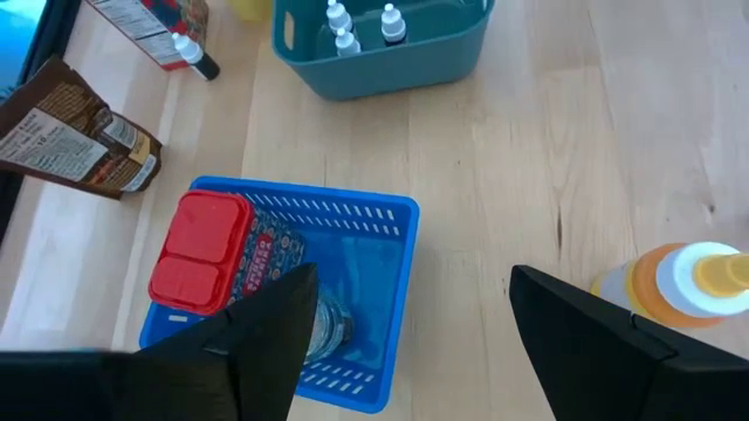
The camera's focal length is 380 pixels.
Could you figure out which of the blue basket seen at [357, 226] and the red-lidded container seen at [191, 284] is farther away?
the blue basket

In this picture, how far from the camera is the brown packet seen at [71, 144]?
0.271m

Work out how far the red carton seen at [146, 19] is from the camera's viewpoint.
0.310m

